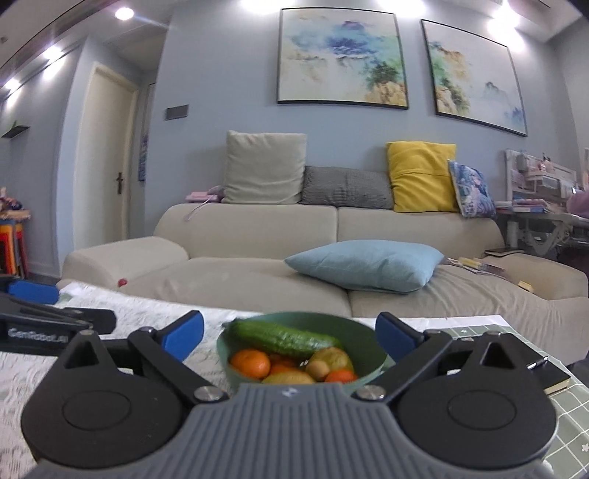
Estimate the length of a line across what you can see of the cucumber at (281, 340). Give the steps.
Real span ≈ 3.4 cm
Endpoints: (279, 353), (284, 326)
Apparent span = √((284 - 279)² + (353 - 326)²) = 27 px
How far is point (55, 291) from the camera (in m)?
0.184
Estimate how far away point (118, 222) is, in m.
2.707
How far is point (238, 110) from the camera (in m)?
1.527
